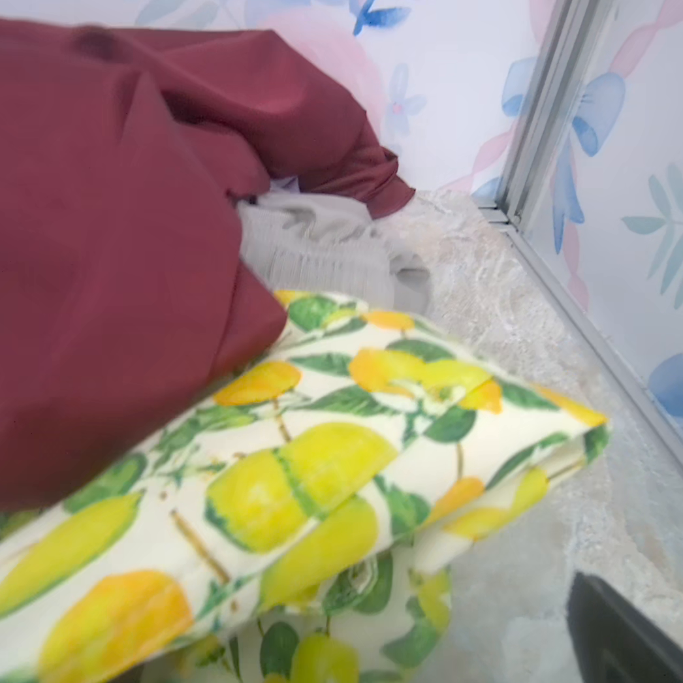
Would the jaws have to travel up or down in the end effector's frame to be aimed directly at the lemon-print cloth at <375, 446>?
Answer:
The gripper should go up.
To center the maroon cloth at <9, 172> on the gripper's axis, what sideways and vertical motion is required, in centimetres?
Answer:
It's 10.7 cm to the left and 7.2 cm up in the gripper's frame.
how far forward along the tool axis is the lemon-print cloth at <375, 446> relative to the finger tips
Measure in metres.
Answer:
0.009 m in the pointing direction.
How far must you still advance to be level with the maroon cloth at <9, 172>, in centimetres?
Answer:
Close to 8.4 cm.
